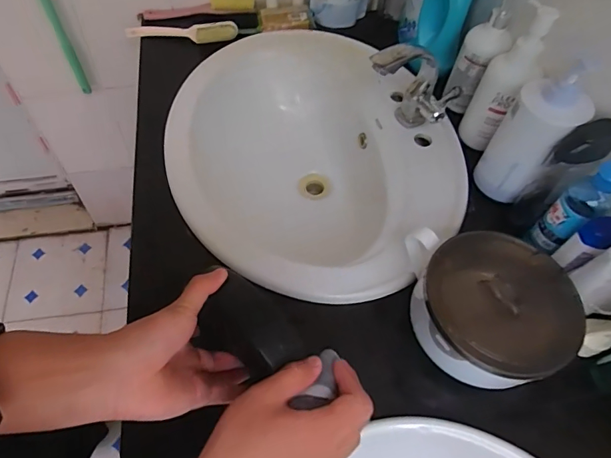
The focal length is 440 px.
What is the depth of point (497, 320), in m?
0.443
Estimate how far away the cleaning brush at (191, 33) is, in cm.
86.5
